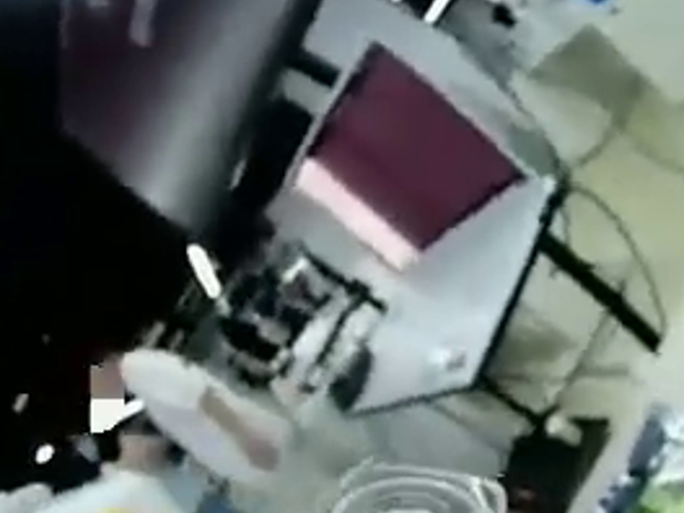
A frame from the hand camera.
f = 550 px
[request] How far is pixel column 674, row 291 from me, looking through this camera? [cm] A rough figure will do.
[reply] 162
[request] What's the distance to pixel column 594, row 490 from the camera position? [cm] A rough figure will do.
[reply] 36
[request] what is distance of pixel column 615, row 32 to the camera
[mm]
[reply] 2322
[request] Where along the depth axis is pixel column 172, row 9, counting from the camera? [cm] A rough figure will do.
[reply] 55
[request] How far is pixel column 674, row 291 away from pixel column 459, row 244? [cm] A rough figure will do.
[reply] 138
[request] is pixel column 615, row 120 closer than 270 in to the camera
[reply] yep
